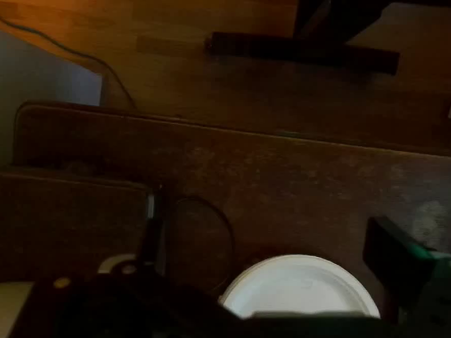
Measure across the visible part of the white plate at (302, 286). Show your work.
Real size ~ 20.1 cm
Opposite edges: (228, 285), (363, 285)
Size in pixels = 363 - 228 = 135 px
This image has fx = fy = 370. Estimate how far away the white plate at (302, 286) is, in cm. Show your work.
Depth = focal length * real size / size in pixels = 370 * 20.1 / 135 = 55.1 cm
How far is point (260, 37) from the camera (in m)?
1.558
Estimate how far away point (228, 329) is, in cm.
8.3
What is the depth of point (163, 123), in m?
0.589
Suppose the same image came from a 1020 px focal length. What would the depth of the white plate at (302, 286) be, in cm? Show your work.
Depth = focal length * real size / size in pixels = 1020 * 20.1 / 135 = 151.9 cm
